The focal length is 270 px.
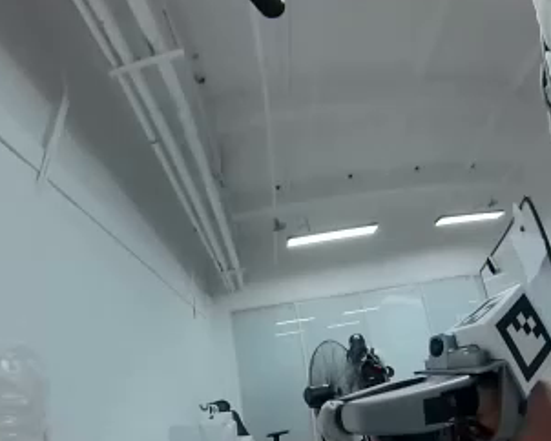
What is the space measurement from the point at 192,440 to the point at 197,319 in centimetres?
202.1

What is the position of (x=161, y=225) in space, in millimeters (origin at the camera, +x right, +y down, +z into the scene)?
(-1070, 3, 2538)

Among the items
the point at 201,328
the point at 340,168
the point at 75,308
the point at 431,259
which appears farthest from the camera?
the point at 431,259

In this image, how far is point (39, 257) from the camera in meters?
0.814

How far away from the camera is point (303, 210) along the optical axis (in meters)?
3.970

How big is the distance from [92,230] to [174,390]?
1394 mm

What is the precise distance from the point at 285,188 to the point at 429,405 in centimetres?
377.2

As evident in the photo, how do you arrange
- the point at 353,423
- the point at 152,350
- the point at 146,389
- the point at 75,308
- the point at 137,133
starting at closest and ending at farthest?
the point at 353,423 < the point at 75,308 < the point at 146,389 < the point at 152,350 < the point at 137,133

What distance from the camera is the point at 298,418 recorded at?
314.6 cm

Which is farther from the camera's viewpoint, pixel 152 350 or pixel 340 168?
pixel 340 168

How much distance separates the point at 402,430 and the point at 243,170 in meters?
3.381

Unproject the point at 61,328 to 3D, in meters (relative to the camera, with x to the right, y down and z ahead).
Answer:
(-0.838, 0.383, 0.809)

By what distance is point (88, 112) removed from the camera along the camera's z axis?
1.576m

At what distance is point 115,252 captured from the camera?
1502mm

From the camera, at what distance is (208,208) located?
103.96 inches

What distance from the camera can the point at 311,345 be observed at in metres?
3.717

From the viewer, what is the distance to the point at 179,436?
1030 millimetres

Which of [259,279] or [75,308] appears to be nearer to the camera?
[75,308]

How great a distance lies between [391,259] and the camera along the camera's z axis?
4.484 meters

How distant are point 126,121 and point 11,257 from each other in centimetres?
180.2

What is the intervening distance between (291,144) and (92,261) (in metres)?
2.558

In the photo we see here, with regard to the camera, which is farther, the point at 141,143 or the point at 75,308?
the point at 141,143

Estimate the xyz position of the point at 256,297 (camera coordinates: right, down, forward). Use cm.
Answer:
(-25.8, 113.8, 404.9)
